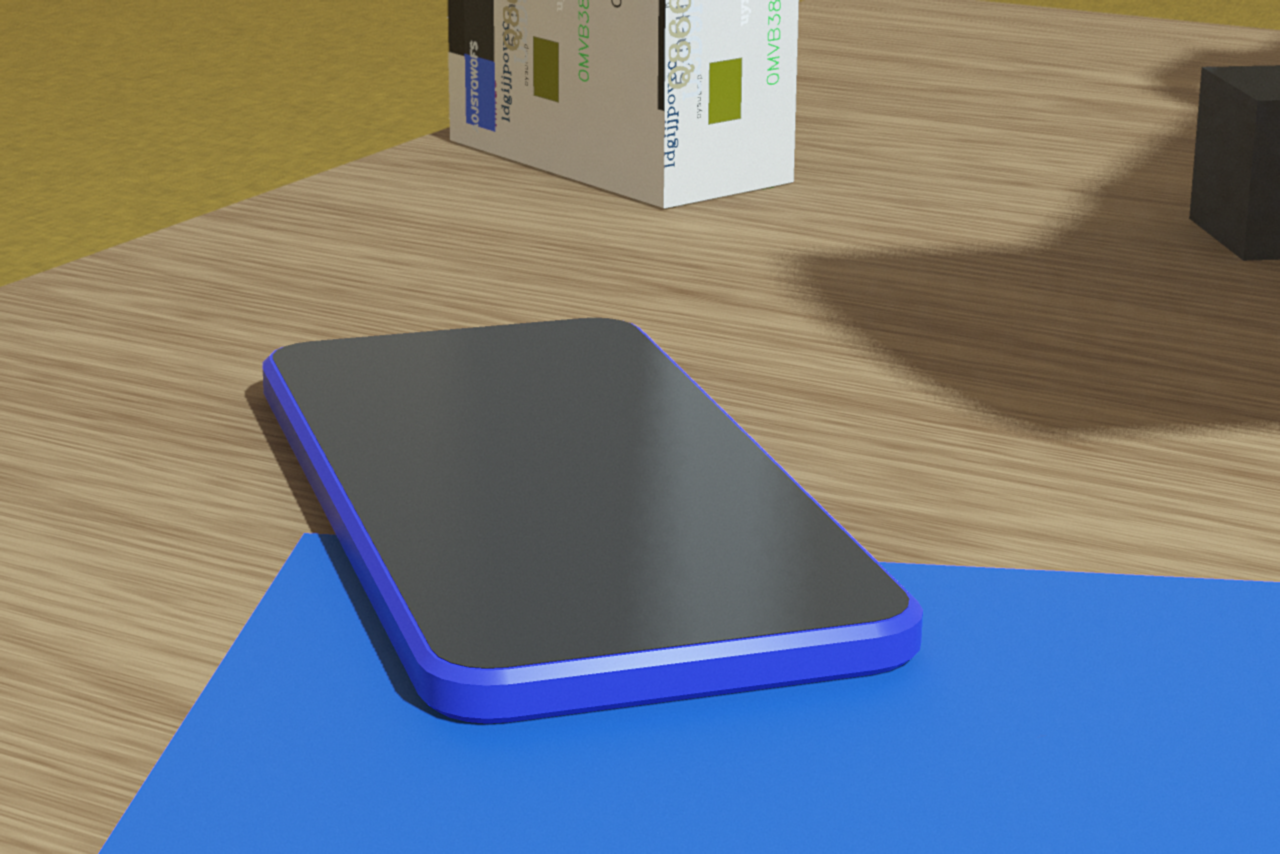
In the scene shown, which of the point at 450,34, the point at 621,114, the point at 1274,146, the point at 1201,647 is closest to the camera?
the point at 1201,647

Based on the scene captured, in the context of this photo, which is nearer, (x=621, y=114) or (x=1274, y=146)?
(x=1274, y=146)

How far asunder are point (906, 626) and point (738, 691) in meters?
0.026

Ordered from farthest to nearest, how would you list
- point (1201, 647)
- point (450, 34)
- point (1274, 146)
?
point (450, 34)
point (1274, 146)
point (1201, 647)

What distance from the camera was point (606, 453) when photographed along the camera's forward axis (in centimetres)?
42.4

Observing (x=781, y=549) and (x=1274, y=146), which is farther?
(x=1274, y=146)

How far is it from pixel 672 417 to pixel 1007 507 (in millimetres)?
60

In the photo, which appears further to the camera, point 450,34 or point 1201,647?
point 450,34

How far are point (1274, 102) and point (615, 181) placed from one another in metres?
0.160

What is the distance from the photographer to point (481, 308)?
533 millimetres

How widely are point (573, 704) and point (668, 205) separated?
277 mm

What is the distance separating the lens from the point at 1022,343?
513 millimetres

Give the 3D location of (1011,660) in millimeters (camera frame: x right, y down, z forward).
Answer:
(54, 34, 368)

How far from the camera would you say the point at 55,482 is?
436 mm

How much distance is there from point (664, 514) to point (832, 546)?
0.029 meters

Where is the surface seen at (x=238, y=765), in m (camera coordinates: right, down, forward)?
(-0.053, 0.045, 0.335)

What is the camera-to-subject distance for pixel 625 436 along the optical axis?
43.2 cm

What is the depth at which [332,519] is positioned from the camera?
1.344 feet

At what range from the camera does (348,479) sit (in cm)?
41.2

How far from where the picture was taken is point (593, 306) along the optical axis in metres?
0.535

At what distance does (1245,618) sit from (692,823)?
0.107 m

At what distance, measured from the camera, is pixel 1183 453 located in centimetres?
45.3

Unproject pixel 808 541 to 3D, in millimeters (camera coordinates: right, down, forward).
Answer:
(26, 18, 388)
